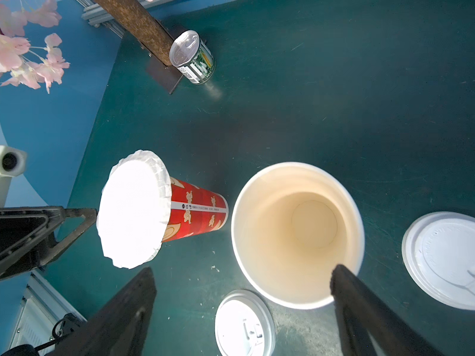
Prompt: Tell me whether the small tin can seen at <191, 57> is above or below the gripper axis in the wrist view, and how far. Use centimetres.
Response: 9.3 cm up.

Prompt: If I wanted my jaws lined up with the small tin can seen at <191, 57>, how far would I slide sideways (centimetres)?
Response: 9.3 cm left.

Prompt: Are my finger tips less than 54 cm off from the white lid seen at <245, 331>? (yes/no)
Response: Yes.

Prompt: Can you tell how far the small tin can seen at <191, 57> is from the camera (centimetres)?
Response: Roughly 38.3 cm.

